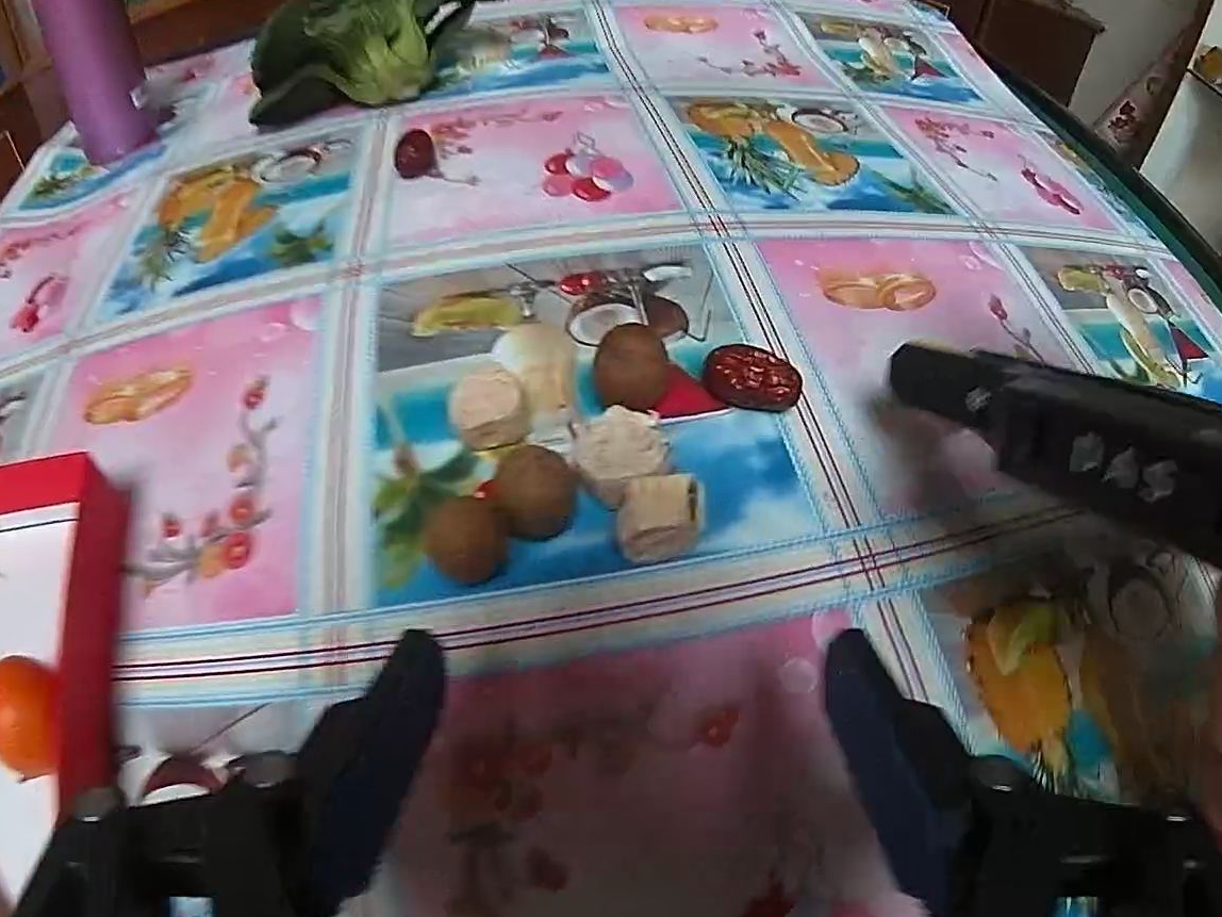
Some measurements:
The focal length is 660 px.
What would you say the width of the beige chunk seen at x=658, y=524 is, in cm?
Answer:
2 cm
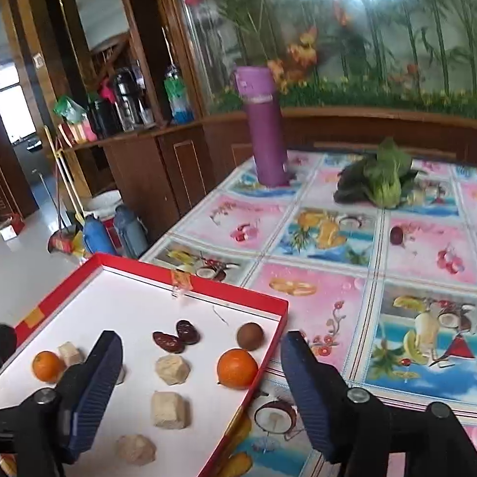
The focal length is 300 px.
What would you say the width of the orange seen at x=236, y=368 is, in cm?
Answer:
3 cm
